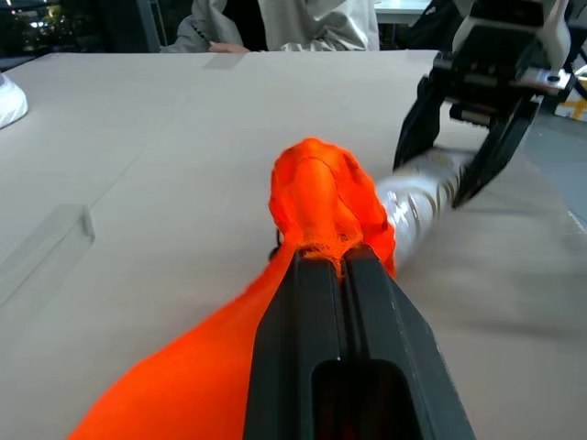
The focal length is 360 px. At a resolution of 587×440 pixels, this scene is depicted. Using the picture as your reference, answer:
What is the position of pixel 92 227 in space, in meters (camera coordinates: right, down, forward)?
(-0.154, 0.005, 0.275)

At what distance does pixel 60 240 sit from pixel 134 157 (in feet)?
0.423

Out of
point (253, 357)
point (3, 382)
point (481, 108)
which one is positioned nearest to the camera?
point (253, 357)

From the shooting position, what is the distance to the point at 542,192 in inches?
11.44

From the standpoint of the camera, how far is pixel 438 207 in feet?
0.679

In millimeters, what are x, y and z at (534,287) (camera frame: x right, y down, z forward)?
(148, 41, 221)

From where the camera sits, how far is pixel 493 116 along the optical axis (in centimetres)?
24.6

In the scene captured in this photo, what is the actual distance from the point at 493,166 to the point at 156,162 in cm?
29.0

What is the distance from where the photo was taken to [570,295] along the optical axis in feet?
0.707

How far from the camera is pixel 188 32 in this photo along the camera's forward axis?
3.868ft

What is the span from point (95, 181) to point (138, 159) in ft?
0.160

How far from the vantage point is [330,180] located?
109mm

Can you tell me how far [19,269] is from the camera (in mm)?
241

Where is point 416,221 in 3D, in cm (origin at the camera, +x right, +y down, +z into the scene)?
(6.6, 0.0, 19.3)

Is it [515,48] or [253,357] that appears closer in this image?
[253,357]

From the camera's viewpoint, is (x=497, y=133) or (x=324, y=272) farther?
(x=497, y=133)

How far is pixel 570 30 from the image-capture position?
0.215 metres

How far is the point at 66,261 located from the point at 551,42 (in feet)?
1.108

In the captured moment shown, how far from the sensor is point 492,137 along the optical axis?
0.714 ft

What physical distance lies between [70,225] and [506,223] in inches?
12.93

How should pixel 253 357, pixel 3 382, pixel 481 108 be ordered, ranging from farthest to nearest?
pixel 481 108 > pixel 3 382 > pixel 253 357

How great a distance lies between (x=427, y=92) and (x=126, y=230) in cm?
24.3
